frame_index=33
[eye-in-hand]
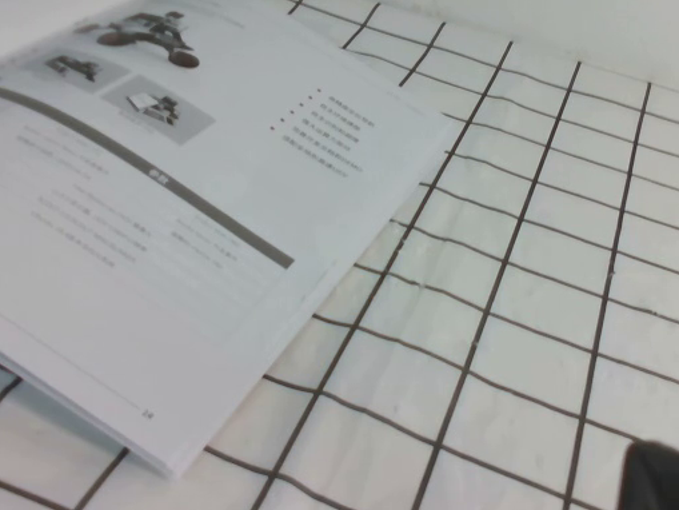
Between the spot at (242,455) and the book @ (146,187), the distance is 12.7cm.
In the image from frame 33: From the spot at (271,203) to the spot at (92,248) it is 8.5cm.
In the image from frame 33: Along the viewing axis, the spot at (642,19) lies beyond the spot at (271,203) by 16.2cm.
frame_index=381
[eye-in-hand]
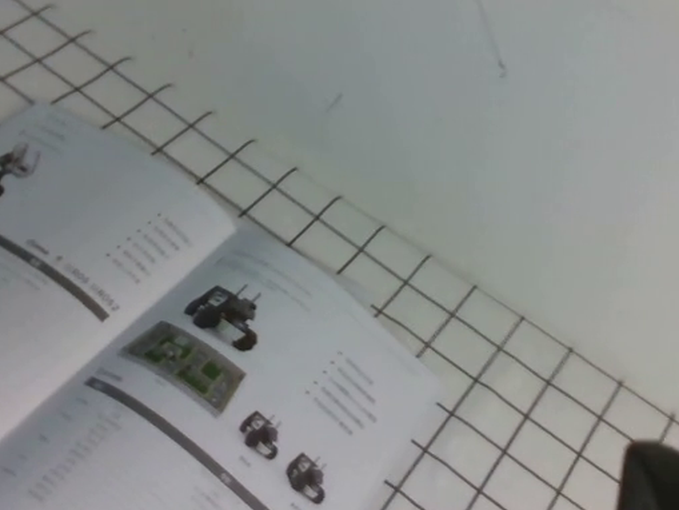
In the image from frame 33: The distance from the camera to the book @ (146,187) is 34.5cm.
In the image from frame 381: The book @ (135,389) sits 53.1cm from the camera.
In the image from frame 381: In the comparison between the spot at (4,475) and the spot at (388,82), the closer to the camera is the spot at (4,475).
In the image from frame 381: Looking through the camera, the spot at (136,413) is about 52.0cm away.
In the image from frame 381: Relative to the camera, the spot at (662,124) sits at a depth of 48.4cm.
